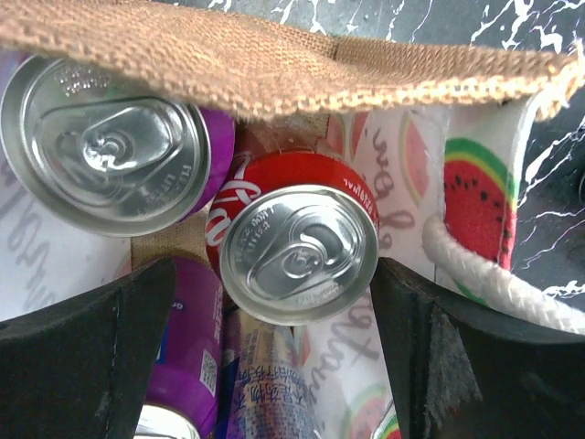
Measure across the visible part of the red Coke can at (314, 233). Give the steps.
True span ≈ 5.8 cm
Edge pixels: (215, 197), (376, 257)
Span in pixels = √((376 - 215)² + (257 - 197)²) = 172 px
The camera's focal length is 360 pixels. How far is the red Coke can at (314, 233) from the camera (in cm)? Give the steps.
Depth = focal length · true span / span in pixels = 360 · 5.8 / 172 = 12.1 cm
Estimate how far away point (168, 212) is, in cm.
10.7
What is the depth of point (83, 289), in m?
0.185
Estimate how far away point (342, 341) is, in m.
0.189
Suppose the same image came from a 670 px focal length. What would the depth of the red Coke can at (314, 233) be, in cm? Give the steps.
Depth = focal length · true span / span in pixels = 670 · 5.8 / 172 = 22.6 cm
